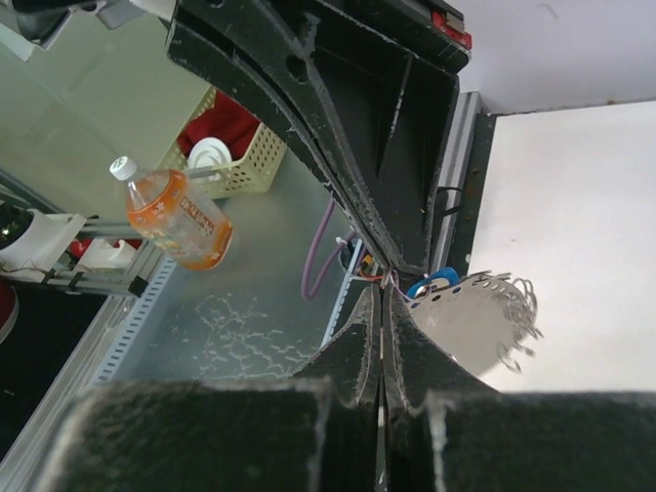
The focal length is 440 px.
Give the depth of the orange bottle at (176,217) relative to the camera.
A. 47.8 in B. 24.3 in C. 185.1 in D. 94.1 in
B
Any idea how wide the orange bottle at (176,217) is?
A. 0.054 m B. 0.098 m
B
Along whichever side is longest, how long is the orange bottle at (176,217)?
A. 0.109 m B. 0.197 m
B
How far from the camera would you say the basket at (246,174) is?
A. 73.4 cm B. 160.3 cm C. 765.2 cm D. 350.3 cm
A
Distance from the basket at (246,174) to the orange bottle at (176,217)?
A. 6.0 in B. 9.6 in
A
